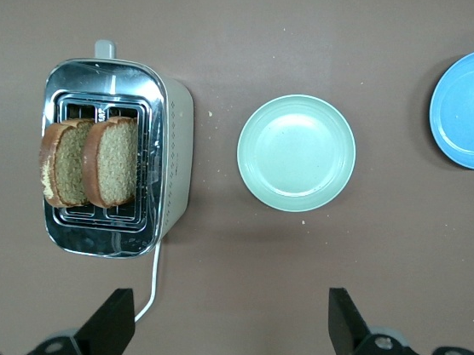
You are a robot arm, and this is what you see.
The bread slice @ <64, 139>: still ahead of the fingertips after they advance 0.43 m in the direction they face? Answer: Nope
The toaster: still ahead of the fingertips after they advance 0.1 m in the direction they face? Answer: Yep
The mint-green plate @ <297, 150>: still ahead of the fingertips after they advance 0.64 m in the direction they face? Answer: Nope
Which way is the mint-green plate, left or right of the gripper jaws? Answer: Right
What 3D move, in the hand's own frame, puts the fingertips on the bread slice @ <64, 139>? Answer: Left by 0.202 m, up by 0.079 m, forward by 0.211 m
